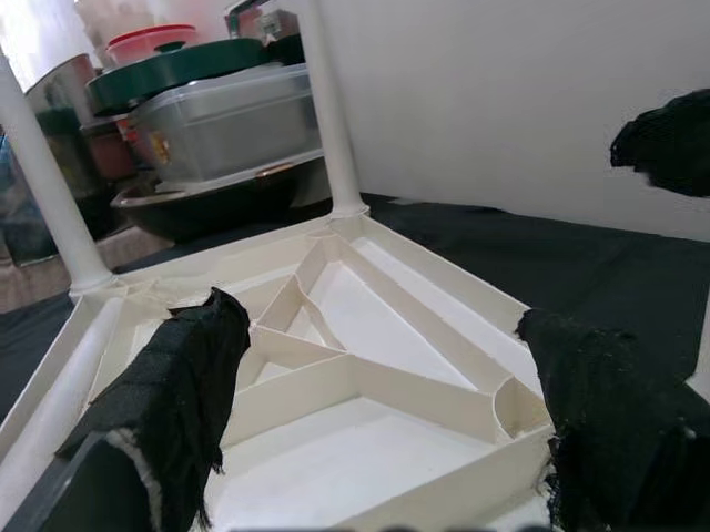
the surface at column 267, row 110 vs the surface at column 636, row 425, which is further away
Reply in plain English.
The surface at column 267, row 110 is farther.

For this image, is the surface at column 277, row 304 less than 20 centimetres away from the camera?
No

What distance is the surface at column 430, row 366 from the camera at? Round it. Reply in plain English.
I'd say 28 centimetres.

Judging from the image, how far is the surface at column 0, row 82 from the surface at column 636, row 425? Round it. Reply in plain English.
Around 51 centimetres.

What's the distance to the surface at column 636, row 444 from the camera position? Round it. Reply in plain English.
Its depth is about 7 centimetres.

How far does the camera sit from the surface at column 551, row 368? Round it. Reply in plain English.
Looks like 9 centimetres.

